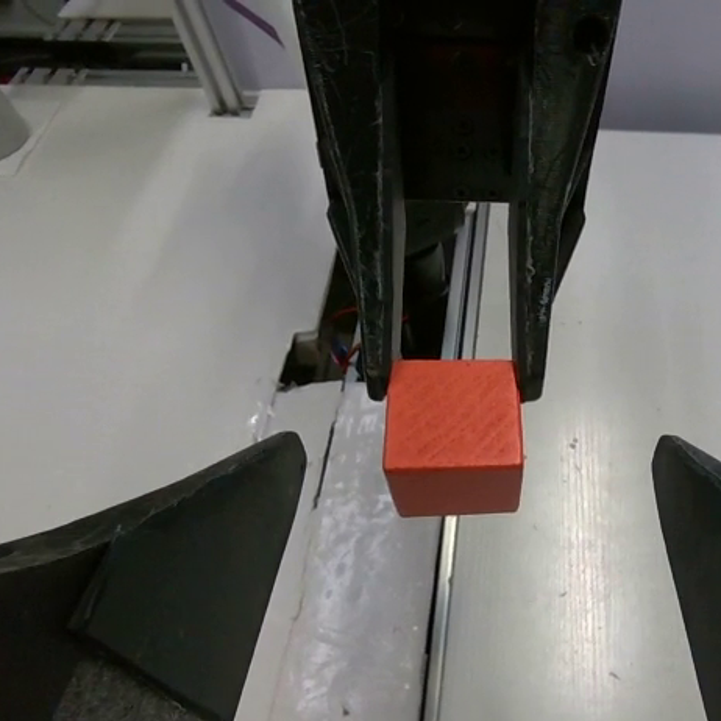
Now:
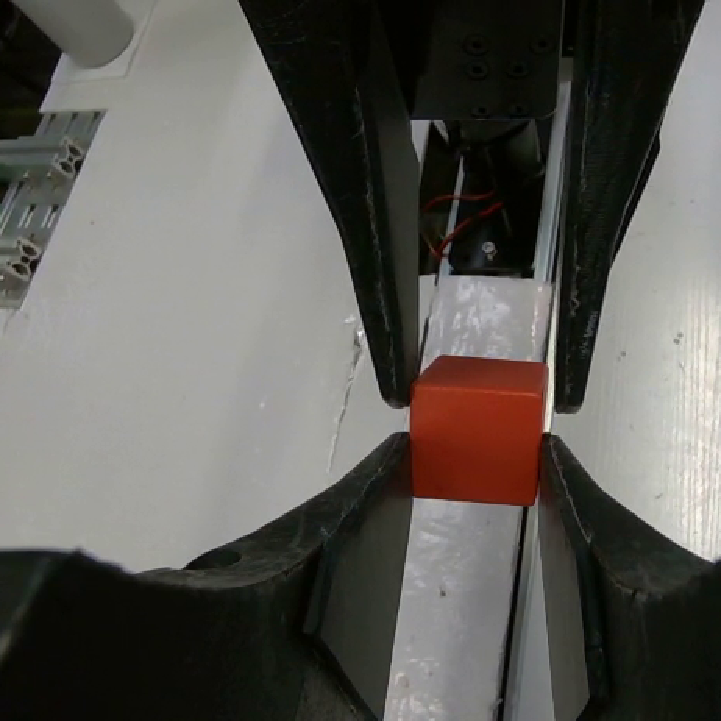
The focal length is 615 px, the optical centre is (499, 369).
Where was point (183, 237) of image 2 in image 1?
[66, 337]
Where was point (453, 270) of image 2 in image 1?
[360, 378]
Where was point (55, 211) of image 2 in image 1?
out of view
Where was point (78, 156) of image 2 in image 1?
out of view
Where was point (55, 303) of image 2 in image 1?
out of view
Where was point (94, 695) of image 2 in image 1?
on the gripper
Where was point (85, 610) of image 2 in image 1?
on the gripper
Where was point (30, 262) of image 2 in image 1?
out of view
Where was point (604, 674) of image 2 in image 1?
on the gripper
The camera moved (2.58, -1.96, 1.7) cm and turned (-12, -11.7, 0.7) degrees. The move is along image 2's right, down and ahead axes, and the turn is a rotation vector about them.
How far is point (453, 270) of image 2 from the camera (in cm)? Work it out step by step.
In image 1: (360, 378)
Lens distortion: small
Corrected for the turn = (360, 378) rotated by (12, 11.7, -0.7) degrees = (486, 250)
Shift in x = 486 - 453 = 33 px
Pixels from centre = 486 - 499 = -13 px
Depth = (focal length · move right - pixels from centre · move ahead) / shift = (615 · 2.58 - (-13) · 1.7) / 33 = (1586.7 - (-22.1)) / 33 = 1608.8 / 33 = 48.8 cm
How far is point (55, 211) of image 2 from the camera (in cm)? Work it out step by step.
In image 1: out of view, so can't triangulate
Depth by eye ≈ 61.5 cm
